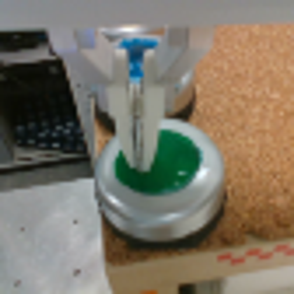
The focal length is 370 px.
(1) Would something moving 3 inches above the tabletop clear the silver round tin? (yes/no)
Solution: Yes
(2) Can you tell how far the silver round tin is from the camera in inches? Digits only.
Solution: 6.9
